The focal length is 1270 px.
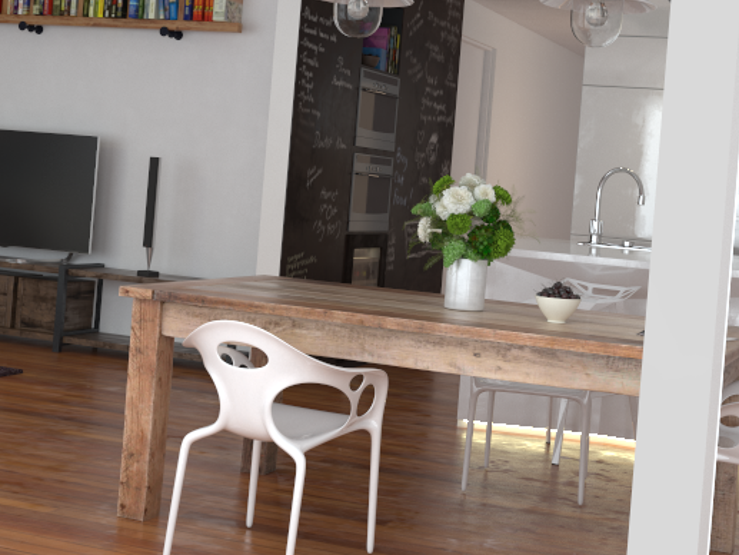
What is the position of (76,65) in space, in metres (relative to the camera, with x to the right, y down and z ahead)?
(-1.80, -1.31, 7.91)

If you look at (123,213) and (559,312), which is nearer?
(559,312)

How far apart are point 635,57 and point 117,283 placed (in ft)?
11.2

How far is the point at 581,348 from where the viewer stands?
11.5ft

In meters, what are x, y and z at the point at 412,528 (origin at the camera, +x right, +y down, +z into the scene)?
(0.14, 0.82, 4.24)

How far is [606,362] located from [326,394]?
11.1ft

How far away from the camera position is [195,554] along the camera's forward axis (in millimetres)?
3820

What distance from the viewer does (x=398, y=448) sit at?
5498 millimetres

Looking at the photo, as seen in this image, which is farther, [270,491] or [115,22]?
[115,22]

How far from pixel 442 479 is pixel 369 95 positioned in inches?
127

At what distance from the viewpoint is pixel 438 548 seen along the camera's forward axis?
13.2 ft

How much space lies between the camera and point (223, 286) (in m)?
4.33

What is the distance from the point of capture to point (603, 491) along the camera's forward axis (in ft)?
16.2

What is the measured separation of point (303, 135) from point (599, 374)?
362 cm

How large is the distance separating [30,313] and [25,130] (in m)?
1.19

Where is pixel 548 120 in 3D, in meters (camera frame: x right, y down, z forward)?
(1.59, -1.39, 11.14)

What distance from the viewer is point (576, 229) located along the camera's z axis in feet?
25.1

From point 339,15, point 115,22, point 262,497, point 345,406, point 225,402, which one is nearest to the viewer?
point 225,402

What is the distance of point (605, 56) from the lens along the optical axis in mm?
7547

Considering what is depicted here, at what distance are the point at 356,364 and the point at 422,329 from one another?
415 cm

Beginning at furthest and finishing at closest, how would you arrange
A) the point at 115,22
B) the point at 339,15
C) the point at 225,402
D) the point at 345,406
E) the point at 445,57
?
the point at 445,57 → the point at 115,22 → the point at 345,406 → the point at 339,15 → the point at 225,402

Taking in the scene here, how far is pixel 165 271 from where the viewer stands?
7706mm

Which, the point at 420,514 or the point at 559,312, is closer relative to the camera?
the point at 559,312
